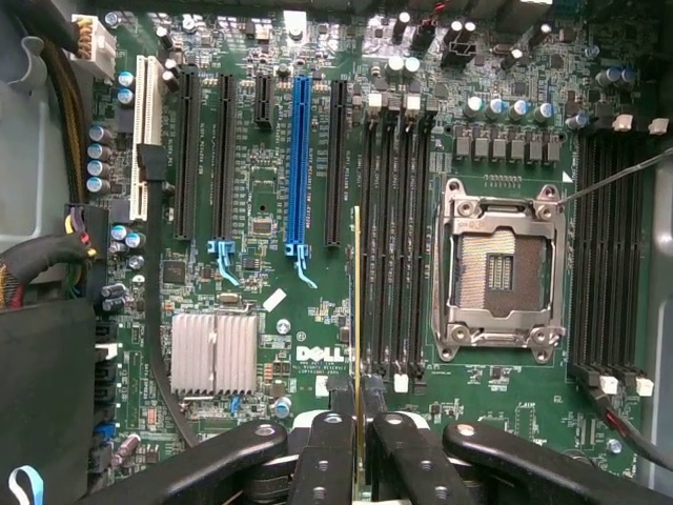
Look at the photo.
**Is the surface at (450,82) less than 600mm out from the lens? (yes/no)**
Yes.

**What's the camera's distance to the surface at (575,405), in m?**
About 0.242m.

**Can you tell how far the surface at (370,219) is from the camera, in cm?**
About 23.3cm.

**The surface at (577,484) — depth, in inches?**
About 3.1in.

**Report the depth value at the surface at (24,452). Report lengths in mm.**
About 157mm.

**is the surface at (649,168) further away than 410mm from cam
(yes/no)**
No.

